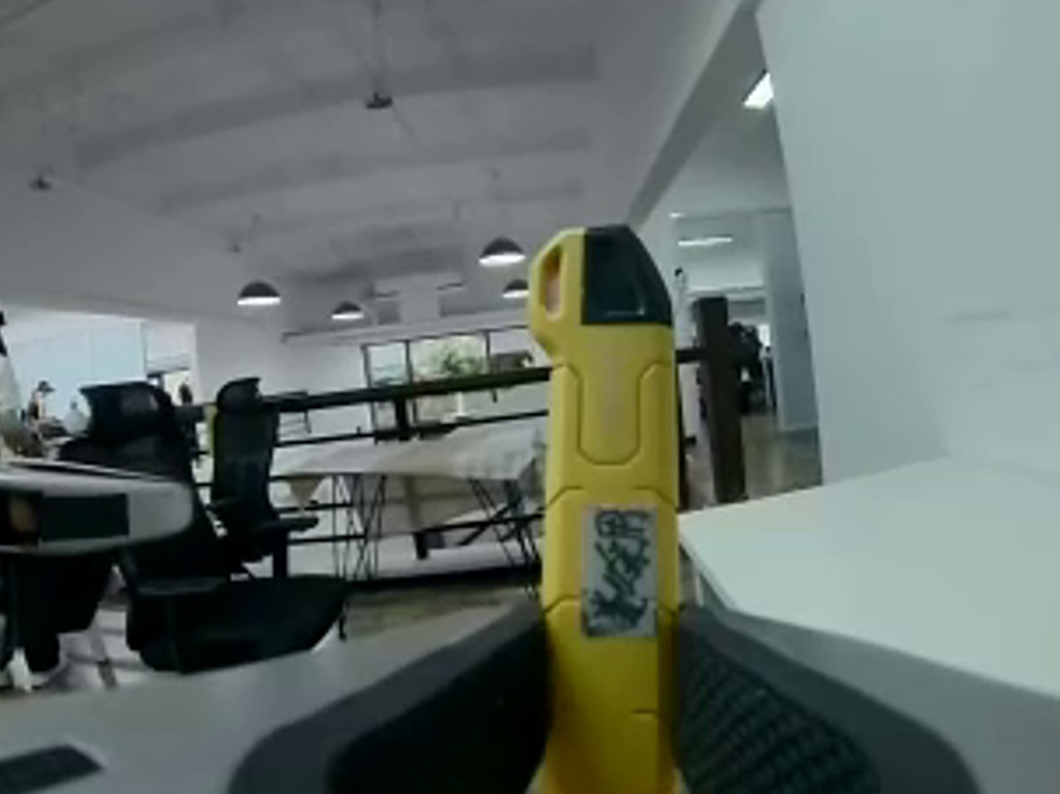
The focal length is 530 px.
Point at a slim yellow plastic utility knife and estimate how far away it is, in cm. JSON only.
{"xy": [606, 774], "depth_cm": 9.1}
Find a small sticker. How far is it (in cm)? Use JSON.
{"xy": [620, 533], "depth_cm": 10.3}
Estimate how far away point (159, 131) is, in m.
4.09
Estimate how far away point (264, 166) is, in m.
5.32
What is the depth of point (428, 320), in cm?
592.7
